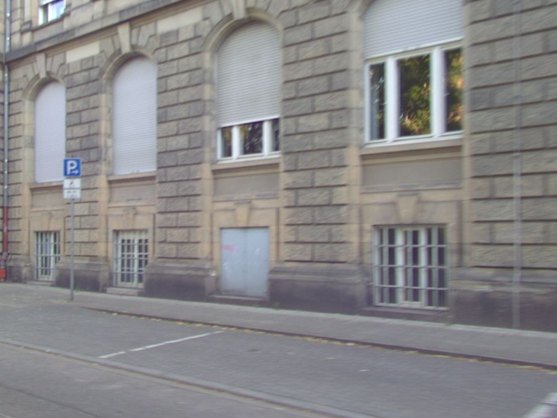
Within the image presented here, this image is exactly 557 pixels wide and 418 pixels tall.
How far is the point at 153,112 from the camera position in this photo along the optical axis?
47.5 ft

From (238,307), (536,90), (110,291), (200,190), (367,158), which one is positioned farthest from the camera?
(110,291)

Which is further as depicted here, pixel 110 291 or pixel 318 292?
pixel 110 291

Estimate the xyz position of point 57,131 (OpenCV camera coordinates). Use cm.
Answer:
(-632, -218, 1648)

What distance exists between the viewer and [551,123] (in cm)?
953

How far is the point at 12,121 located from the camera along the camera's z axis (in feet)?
56.3

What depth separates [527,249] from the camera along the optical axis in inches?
380

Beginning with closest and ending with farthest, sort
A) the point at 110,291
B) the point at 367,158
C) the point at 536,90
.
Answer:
the point at 536,90 → the point at 367,158 → the point at 110,291

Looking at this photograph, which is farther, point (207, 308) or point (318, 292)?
point (207, 308)

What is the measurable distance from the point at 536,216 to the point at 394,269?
238 cm

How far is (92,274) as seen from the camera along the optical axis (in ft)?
48.6

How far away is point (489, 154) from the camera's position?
9.99 m

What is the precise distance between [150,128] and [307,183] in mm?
4868

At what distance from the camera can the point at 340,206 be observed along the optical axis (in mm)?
11306

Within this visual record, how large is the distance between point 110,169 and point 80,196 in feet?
6.83

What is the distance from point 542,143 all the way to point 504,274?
196cm

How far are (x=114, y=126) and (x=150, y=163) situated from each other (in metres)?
1.70

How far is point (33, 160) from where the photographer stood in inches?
673

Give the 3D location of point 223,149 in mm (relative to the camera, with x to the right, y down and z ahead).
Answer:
(-1270, -1306, 13517)

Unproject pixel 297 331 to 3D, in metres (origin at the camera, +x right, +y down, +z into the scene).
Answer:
(0.27, 1.89, 9.55)

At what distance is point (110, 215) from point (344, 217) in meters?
6.59

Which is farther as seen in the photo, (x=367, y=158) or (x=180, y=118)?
(x=180, y=118)

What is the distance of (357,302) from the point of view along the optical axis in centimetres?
1088
